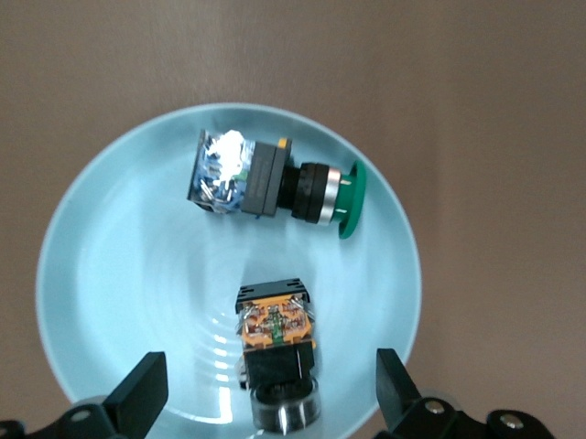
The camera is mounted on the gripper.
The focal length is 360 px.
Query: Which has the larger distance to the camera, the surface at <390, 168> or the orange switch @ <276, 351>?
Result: surface at <390, 168>
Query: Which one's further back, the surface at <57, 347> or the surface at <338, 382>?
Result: surface at <338, 382>
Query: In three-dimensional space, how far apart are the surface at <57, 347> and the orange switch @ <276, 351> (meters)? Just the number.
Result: 0.105
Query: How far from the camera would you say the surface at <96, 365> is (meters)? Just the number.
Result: 0.180
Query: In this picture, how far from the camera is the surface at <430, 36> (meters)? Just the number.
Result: 0.193
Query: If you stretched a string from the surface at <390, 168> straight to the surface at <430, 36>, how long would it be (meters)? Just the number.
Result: 0.076
